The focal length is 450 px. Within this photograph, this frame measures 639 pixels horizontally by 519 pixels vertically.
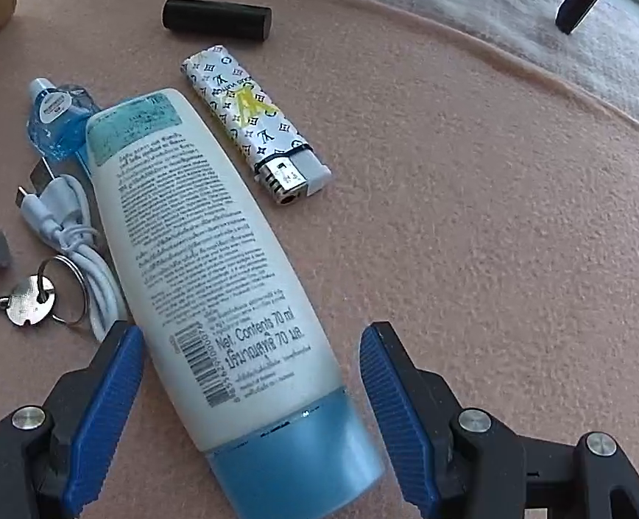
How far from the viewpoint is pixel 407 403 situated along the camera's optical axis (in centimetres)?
8.8

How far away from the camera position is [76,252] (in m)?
0.136

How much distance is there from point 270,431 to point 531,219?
5.19 inches

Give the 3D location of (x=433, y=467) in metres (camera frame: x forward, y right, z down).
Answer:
(0.074, 0.021, 0.037)

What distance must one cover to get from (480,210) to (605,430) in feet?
0.338

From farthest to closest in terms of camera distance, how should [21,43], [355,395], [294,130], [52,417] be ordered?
[21,43], [294,130], [355,395], [52,417]

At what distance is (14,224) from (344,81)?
153mm

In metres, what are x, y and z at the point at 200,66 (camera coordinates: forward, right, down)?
(0.175, -0.049, -0.081)

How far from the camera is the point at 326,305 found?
15.2cm

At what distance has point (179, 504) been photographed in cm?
12.2

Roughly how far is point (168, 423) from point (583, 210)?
185mm

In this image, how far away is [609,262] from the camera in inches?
6.67

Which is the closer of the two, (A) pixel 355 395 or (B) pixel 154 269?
(B) pixel 154 269

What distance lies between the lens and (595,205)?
180mm

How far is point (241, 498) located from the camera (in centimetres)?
10.7

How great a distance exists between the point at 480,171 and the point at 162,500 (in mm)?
169

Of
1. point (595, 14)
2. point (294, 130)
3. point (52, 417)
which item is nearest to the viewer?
point (52, 417)

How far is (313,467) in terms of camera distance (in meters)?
0.106

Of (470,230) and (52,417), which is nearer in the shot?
(52,417)

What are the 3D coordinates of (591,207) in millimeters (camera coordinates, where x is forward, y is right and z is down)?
(179, 125, -20)

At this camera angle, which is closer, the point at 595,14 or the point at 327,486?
the point at 327,486

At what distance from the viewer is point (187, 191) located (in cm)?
12.4

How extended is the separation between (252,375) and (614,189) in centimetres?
18.6
